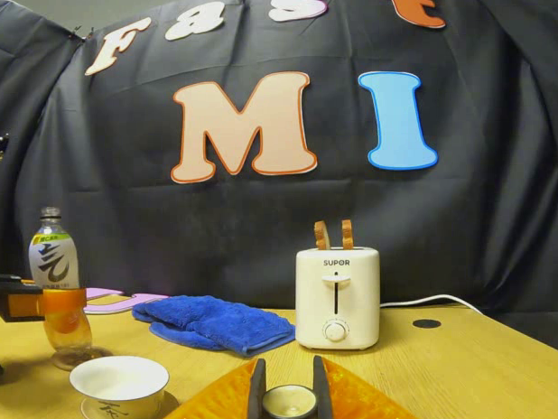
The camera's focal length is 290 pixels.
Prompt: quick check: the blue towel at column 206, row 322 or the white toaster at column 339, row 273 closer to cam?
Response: white toaster

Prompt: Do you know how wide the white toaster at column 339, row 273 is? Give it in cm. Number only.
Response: 12.8

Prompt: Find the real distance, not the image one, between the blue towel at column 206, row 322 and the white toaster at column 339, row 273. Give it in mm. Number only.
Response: 260

